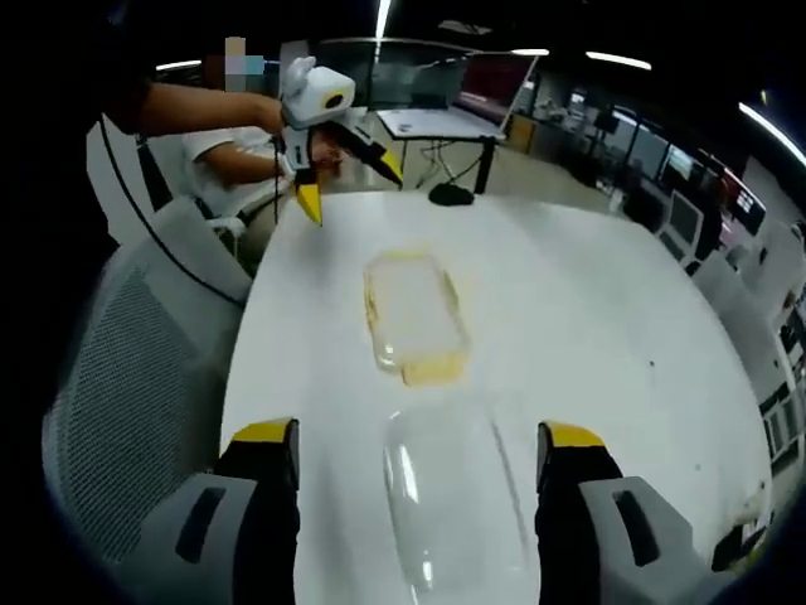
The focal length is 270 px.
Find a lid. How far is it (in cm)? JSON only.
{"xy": [413, 314], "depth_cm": 31.9}
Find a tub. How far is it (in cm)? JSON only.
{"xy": [455, 509], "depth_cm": 17.9}
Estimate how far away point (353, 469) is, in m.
0.20
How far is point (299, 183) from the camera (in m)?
0.25
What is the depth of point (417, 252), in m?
0.41
